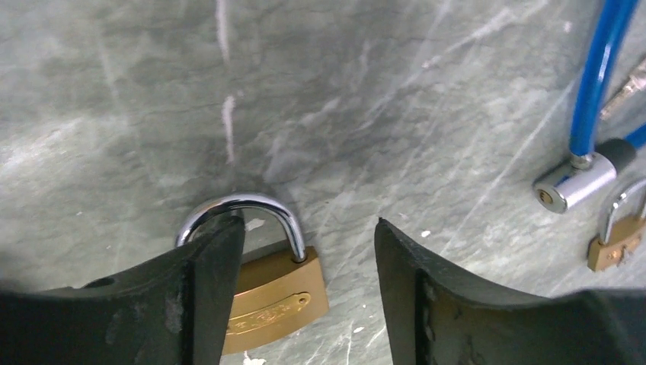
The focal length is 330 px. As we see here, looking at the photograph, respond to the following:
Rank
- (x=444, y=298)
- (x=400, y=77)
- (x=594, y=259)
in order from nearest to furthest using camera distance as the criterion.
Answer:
(x=444, y=298)
(x=400, y=77)
(x=594, y=259)

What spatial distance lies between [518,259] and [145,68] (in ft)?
0.994

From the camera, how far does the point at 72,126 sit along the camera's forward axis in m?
0.107

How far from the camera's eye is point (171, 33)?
10.2 cm

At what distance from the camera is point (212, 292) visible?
107 mm

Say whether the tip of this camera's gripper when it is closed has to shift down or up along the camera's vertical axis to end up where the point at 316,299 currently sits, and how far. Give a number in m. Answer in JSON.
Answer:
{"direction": "down", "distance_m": 0.047}

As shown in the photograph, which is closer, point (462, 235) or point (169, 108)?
point (169, 108)

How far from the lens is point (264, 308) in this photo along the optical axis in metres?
0.166

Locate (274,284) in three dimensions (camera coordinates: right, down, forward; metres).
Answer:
(-0.023, 0.049, 0.160)

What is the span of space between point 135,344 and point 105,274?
0.098 m

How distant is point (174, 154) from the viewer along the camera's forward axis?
12.4 centimetres

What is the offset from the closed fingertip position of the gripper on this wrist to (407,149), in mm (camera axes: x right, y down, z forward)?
(49, -35, 15)

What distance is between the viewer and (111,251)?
0.137 m

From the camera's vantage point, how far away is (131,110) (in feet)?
0.363

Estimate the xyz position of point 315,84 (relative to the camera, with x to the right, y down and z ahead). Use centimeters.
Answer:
(-0.3, -3.9, 12.8)

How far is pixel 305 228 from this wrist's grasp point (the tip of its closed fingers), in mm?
21

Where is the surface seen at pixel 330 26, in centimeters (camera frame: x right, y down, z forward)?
(0.3, -5.7, 11.9)

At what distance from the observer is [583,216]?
28.0cm

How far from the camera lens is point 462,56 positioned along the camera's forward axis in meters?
0.146

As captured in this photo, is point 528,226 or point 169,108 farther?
point 528,226

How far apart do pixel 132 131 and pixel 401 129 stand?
0.112 metres

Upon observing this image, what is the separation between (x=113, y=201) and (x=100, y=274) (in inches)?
1.57

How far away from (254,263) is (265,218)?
25mm

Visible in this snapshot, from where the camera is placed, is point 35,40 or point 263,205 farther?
point 263,205

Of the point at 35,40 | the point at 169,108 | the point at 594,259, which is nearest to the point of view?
the point at 35,40

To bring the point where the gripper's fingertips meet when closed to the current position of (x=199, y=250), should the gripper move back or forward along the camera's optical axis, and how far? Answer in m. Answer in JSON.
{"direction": "back", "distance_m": 0.049}
